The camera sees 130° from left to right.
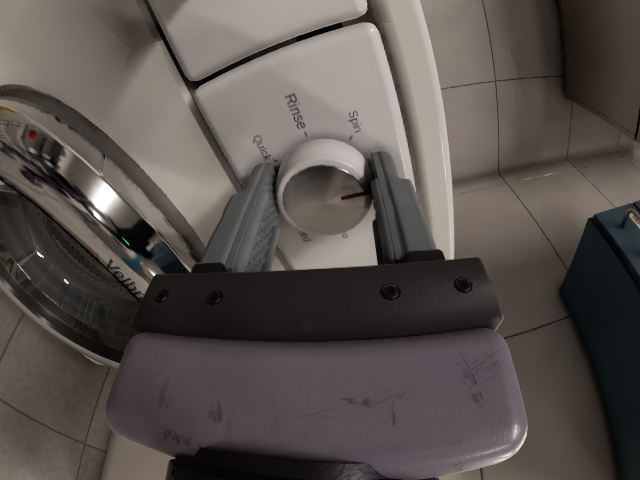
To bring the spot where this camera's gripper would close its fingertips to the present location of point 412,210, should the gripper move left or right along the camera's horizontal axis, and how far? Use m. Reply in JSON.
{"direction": "right", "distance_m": 0.031}

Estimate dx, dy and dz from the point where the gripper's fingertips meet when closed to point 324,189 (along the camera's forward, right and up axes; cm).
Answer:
(-1.6, 0.0, -0.9)

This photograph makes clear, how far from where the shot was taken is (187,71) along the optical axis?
112 mm

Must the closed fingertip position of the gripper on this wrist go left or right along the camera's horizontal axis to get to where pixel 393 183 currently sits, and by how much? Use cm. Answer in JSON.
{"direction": "right", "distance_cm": 2.8}

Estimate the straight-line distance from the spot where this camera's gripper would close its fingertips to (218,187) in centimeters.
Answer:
6.6

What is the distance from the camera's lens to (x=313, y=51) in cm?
10.7

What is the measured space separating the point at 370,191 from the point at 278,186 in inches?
1.78

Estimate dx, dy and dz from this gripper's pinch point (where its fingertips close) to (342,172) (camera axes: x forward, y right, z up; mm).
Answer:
(-23, 8, -2)

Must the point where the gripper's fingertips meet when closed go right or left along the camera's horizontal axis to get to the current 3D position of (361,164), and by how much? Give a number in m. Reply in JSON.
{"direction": "right", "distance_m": 0.018}

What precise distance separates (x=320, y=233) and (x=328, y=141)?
50 millimetres

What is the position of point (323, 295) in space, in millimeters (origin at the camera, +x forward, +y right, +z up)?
(64, 1, -13)

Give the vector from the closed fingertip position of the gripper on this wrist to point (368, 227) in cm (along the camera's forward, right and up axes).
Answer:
(2.5, 2.8, -2.5)

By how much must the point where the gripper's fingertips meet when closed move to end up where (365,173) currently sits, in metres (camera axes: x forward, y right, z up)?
(-0.018, 0.020, -0.001)

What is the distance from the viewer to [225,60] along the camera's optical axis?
11.0cm

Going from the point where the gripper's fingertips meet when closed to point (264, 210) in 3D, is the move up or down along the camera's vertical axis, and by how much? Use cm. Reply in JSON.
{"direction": "down", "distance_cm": 2.0}

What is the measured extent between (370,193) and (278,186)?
0.045 meters

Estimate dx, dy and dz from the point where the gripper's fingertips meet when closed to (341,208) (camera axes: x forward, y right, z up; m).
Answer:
(-0.009, 0.009, -0.017)

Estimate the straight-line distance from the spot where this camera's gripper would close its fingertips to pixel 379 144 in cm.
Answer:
3.5

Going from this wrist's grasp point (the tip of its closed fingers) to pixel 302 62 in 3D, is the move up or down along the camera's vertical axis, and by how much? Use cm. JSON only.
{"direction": "up", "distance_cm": 4.8}

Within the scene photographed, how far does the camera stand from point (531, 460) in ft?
0.825
